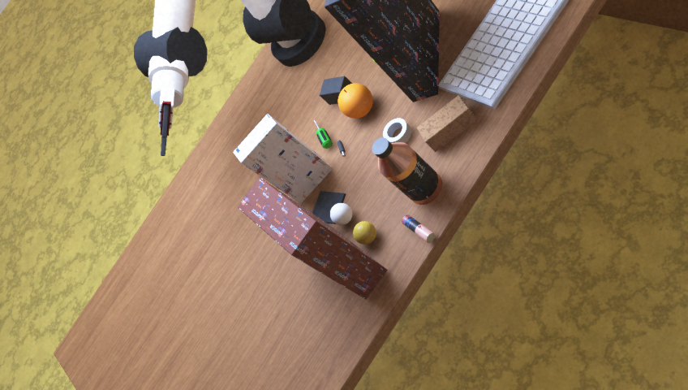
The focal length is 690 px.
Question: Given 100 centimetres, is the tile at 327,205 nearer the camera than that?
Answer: No.

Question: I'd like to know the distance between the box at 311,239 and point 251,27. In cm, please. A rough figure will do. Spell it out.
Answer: Sixty-five centimetres.

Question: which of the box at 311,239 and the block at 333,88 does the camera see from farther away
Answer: The block.

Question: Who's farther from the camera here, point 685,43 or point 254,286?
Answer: Point 685,43.

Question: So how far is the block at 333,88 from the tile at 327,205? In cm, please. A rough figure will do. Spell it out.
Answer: Twenty-four centimetres.

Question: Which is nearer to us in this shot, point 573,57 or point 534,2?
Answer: Point 534,2.

